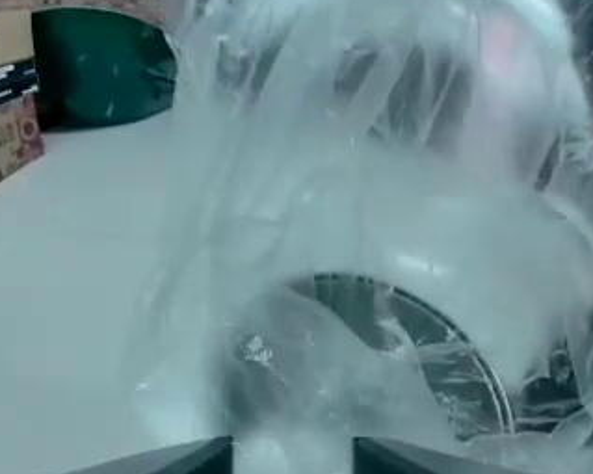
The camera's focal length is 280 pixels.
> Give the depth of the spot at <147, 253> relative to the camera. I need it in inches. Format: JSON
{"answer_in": 26}
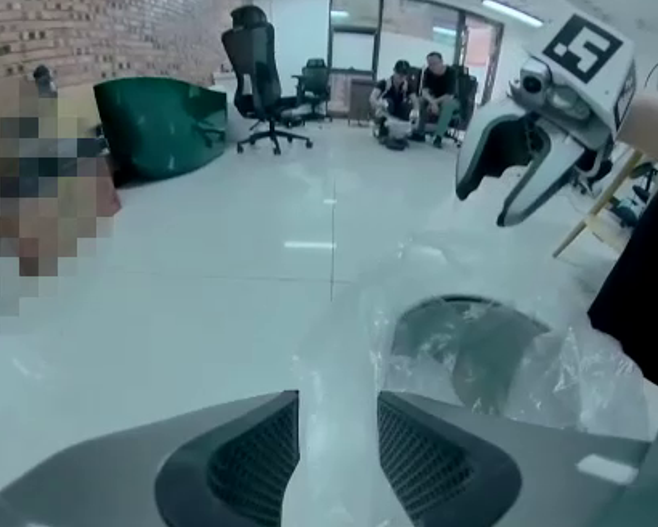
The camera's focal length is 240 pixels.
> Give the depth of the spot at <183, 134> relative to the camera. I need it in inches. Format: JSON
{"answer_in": 54}
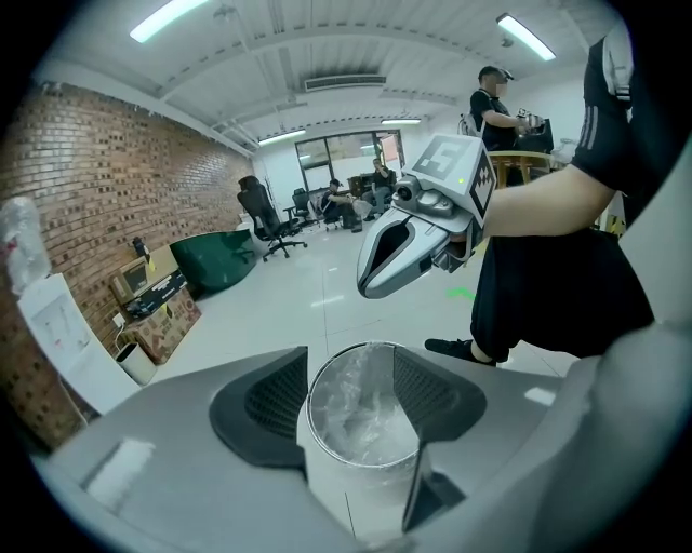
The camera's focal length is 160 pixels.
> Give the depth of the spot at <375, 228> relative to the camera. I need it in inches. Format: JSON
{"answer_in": 7}
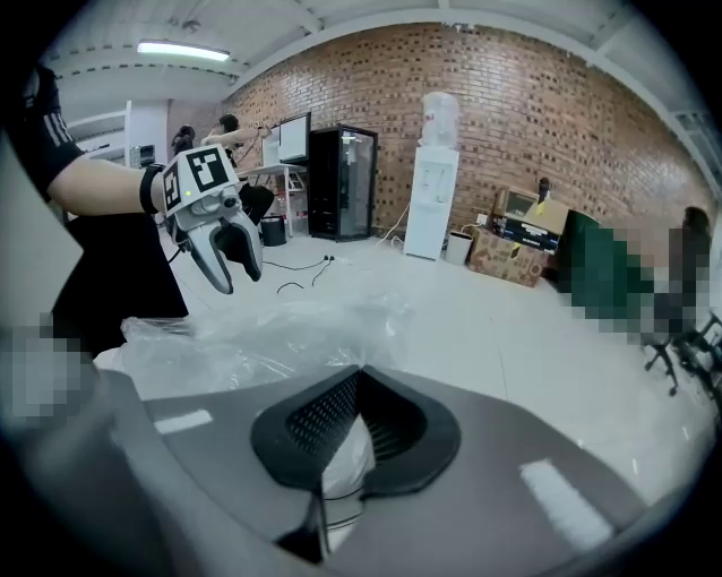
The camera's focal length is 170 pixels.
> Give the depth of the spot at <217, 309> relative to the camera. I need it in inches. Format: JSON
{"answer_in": 27}
